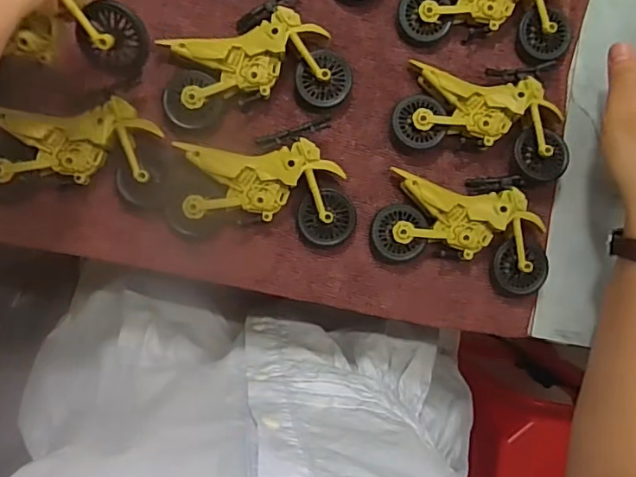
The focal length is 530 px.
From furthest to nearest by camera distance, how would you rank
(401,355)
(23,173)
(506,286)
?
(401,355)
(506,286)
(23,173)

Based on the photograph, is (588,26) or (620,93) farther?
(588,26)

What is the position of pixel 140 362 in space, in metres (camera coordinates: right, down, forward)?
(-0.119, 0.083, 0.357)

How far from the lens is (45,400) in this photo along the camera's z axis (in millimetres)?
394

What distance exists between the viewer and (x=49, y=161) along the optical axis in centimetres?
31.7

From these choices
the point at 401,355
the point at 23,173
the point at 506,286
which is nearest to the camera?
the point at 23,173

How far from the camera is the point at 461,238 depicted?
0.343m

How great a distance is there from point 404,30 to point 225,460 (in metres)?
0.283

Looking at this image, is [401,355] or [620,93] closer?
[620,93]

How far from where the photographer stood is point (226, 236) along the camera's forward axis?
0.340 metres

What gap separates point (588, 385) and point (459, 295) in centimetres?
10.0

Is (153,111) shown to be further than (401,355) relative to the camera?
No

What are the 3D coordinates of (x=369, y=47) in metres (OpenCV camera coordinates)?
(0.035, -0.130, 0.355)

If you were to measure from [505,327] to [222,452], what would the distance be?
208 mm

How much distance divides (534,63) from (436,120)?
0.084 m

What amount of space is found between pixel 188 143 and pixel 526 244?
0.227m

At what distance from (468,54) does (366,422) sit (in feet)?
0.822

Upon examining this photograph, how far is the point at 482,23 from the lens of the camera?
350mm

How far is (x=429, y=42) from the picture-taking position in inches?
14.03

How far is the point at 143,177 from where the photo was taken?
0.317 metres

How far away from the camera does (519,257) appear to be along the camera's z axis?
344 millimetres

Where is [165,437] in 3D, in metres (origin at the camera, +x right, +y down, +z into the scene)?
(-0.071, 0.092, 0.248)

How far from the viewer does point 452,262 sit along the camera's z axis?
0.358 meters
